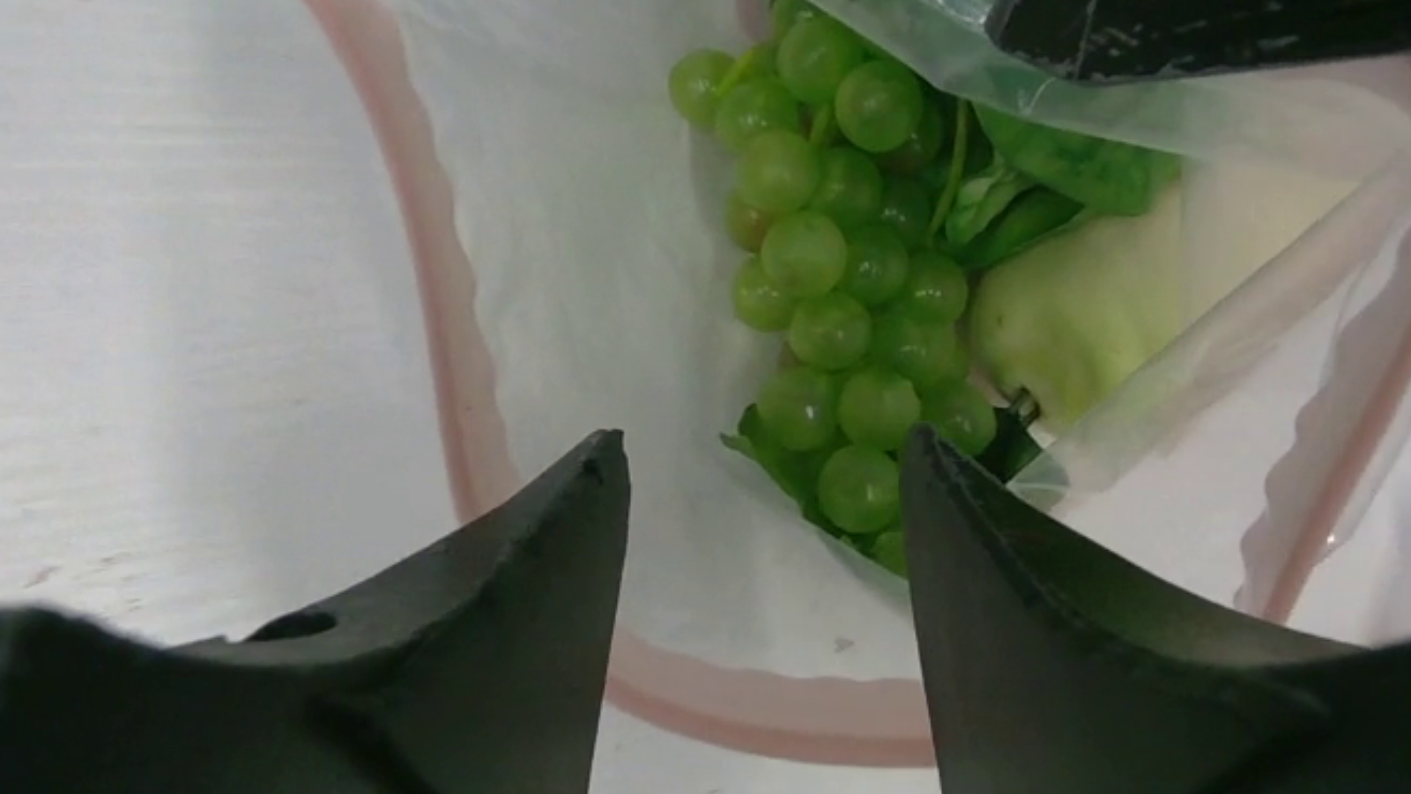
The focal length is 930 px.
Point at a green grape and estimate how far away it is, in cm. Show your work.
Pixel: (837, 314)
Edges: (794, 313), (866, 349)
Apparent size = sqrt((866 - 794)**2 + (349 - 313)**2) = 80 px
True size ~ 1.8 cm
Depth = focal length * true size / apparent size = 930 * 1.8 / 80 = 20.9 cm
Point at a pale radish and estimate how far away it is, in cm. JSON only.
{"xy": [1126, 292], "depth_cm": 23.5}
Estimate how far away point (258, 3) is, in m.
0.198
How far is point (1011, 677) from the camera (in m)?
0.081
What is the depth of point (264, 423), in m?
0.189
